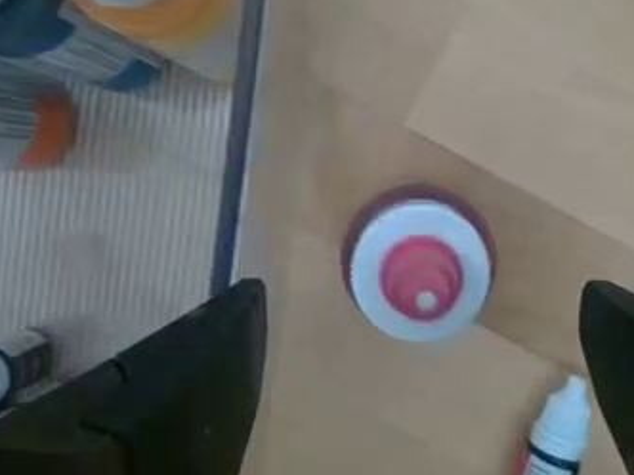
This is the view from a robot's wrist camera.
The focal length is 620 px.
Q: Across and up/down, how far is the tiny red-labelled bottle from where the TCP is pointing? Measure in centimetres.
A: 4.6 centimetres right, 9.2 centimetres down
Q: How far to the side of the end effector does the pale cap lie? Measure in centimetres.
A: 0.3 centimetres left
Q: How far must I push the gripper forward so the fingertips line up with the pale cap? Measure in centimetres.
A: 0.6 centimetres
